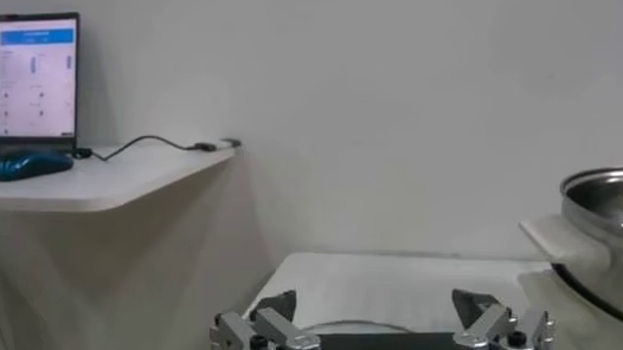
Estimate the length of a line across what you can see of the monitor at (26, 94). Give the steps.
Actual size ≈ 24.5 cm
Edges: (26, 15), (26, 142)
Size in the image = 142 - 15 = 127 px
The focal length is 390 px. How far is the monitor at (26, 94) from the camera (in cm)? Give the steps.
Distance from the camera = focal length × actual size / size in the image = 390 × 24.5 / 127 = 75.2 cm
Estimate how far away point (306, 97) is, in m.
0.704
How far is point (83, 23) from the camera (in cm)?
74.0
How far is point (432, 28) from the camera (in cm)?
63.5
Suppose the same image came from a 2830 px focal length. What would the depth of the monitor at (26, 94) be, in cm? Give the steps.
Distance from the camera = focal length × actual size / size in the image = 2830 × 24.5 / 127 = 545.9 cm
